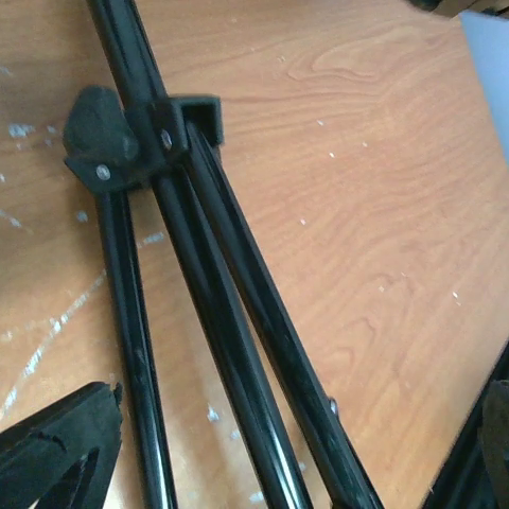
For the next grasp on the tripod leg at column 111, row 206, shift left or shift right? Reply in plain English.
I'd say left.

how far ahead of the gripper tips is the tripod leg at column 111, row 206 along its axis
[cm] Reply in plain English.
9 cm from the fingertips.

